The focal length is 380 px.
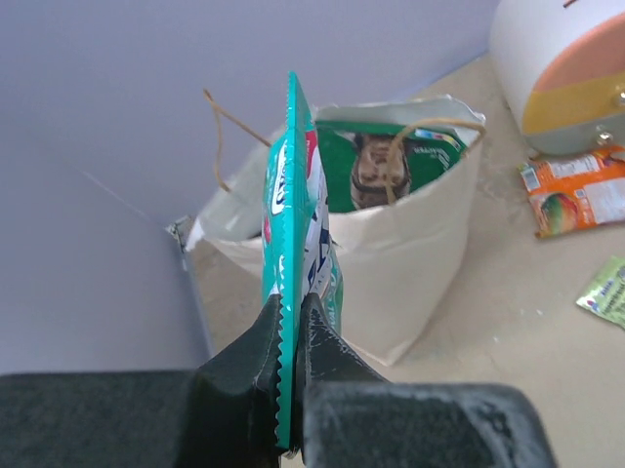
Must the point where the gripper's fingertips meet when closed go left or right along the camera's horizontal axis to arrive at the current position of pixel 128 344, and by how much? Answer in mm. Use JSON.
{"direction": "left", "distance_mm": 251}

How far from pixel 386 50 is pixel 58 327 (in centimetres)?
66.1

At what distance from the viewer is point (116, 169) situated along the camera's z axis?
65.4cm

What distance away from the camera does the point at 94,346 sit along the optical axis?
457 mm

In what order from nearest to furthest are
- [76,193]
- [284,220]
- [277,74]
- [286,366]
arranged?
[286,366]
[284,220]
[76,193]
[277,74]

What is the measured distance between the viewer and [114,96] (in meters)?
0.558

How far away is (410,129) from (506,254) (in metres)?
0.288

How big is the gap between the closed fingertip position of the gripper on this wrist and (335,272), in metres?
0.031

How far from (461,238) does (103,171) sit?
0.585 metres

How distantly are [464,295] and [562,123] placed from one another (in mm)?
279

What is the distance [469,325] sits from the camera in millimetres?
549

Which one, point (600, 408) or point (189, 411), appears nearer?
point (189, 411)

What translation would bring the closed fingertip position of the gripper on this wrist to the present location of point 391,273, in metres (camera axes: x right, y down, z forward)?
(0.086, 0.013, 0.253)

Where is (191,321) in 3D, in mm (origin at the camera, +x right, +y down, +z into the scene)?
(-236, 158, 713)

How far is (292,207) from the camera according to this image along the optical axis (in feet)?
0.390

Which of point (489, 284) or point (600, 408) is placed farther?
point (489, 284)

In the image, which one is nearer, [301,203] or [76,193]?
[301,203]

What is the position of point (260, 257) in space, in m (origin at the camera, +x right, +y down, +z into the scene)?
(-0.059, 0.021, 0.392)

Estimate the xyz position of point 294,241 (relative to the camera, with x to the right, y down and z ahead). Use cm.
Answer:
(-0.7, 0.1, 11.7)

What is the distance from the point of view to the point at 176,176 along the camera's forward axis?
721mm

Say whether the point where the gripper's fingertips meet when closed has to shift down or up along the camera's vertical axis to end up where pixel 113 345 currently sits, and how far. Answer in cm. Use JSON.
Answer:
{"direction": "down", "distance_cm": 11.6}

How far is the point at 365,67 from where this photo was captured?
0.698 metres

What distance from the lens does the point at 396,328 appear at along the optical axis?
0.493 meters

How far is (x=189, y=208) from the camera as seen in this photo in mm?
798

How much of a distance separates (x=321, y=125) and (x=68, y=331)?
37.7 cm

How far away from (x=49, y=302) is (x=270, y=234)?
42.2 cm

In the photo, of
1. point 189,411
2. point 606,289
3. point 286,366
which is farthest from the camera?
point 606,289
